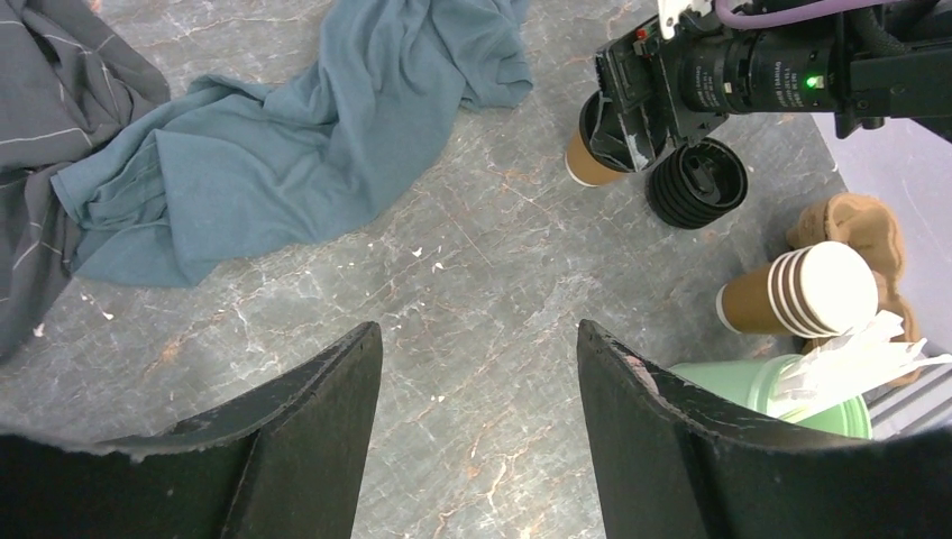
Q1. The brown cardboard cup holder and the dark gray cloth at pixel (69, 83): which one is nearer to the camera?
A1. dark gray cloth

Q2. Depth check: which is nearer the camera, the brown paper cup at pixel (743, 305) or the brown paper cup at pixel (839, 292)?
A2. brown paper cup at pixel (839, 292)

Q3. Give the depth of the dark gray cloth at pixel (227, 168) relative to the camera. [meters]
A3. 0.419

